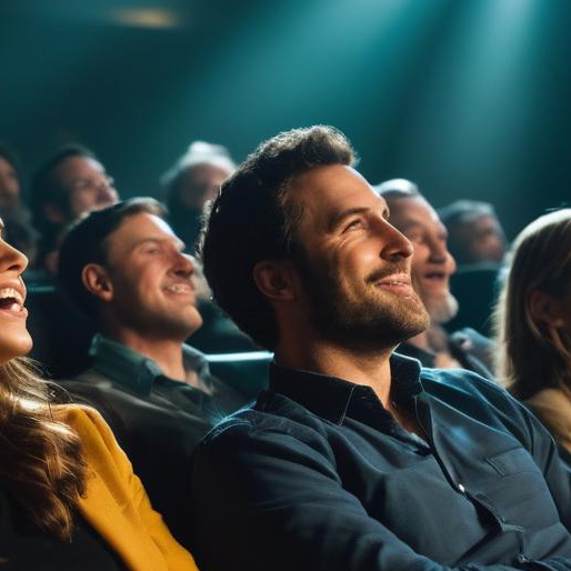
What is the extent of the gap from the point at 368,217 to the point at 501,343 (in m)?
0.68

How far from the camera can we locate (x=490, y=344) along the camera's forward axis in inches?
127

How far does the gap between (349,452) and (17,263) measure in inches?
18.3

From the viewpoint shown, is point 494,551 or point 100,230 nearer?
point 494,551

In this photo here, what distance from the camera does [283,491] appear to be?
4.52 feet

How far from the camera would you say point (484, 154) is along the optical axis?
599 centimetres

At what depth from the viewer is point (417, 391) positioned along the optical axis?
5.37 ft

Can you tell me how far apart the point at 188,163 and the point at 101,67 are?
2.00 m

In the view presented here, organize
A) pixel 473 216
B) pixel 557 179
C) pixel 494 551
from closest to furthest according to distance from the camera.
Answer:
pixel 494 551 → pixel 473 216 → pixel 557 179

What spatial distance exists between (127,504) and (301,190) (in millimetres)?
533

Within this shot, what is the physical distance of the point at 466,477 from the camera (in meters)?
1.55

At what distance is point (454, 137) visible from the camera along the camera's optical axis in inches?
239

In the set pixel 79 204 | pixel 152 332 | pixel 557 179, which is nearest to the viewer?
pixel 152 332

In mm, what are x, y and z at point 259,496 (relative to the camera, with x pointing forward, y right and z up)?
(1385, -31, -245)

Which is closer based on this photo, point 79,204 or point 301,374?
point 301,374

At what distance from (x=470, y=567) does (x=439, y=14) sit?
4913 millimetres

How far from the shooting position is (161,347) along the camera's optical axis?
256cm

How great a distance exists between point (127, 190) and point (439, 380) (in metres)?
4.32

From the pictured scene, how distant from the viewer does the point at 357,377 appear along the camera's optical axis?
1634 millimetres

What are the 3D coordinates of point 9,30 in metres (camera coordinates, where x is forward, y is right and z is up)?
(5.49, -1.29, 1.19)

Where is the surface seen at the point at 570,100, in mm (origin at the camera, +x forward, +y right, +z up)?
(5575, 1331, 865)

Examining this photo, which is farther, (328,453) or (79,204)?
(79,204)

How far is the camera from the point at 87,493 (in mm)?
1314
